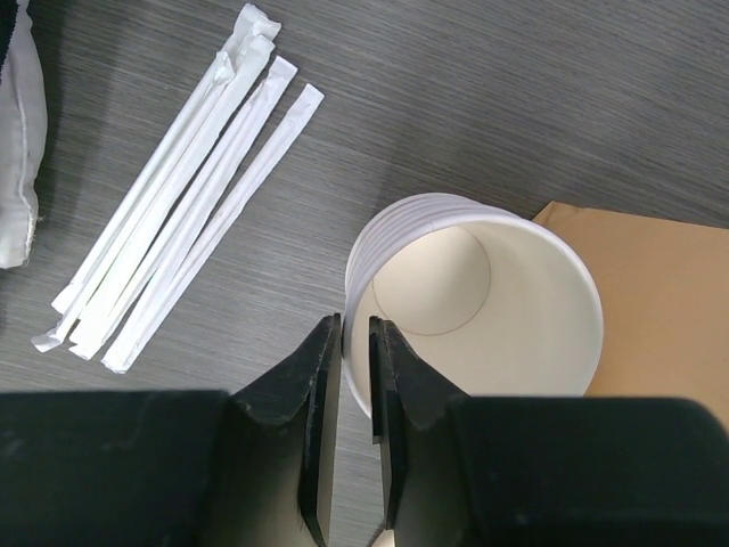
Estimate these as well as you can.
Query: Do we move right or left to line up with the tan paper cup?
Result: right
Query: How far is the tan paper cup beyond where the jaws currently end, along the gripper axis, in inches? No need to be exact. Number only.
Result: 2
